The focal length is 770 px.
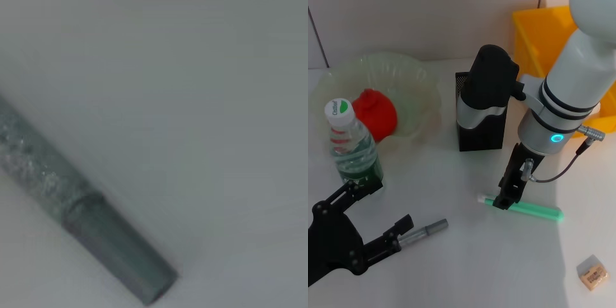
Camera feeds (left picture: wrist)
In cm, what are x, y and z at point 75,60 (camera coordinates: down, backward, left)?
(-2.7, -23.1, 2.3)

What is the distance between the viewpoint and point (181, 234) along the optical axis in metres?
0.21

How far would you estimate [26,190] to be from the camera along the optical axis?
215 millimetres

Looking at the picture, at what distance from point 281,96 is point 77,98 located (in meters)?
0.06

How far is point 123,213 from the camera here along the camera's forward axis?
217 millimetres

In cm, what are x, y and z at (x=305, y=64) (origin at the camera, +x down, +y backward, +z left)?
(-2.6, -22.2, -4.4)

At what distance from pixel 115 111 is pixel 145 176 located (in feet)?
0.07

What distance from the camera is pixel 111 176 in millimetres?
220

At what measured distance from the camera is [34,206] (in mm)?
221

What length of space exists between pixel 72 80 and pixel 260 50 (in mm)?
56

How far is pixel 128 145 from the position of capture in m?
0.22

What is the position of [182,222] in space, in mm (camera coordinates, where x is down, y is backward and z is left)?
(19, -214, -8)

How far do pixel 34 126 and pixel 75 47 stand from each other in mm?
27

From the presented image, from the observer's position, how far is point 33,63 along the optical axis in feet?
0.76

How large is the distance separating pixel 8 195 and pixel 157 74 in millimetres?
55

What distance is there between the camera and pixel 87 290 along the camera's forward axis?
0.21 metres

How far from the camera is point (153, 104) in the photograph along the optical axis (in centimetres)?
22.5
